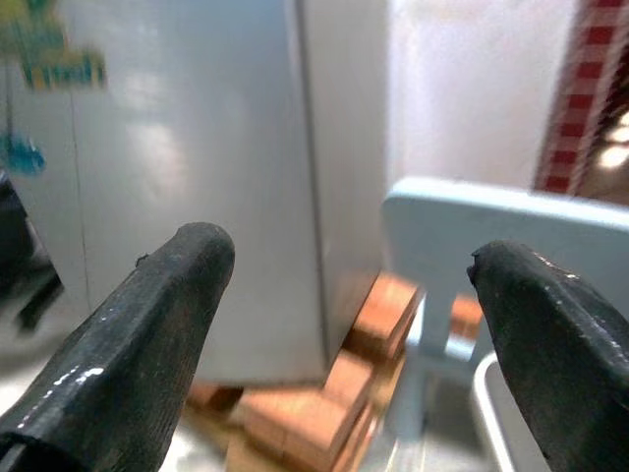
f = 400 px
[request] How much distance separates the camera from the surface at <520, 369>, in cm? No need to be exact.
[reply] 8 centimeters
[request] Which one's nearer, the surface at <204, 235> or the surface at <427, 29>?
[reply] the surface at <204, 235>
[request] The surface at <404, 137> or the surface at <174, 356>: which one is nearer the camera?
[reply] the surface at <174, 356>
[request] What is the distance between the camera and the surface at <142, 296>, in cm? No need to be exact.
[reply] 7 centimeters
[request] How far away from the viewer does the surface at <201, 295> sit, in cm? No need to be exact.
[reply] 8 centimeters
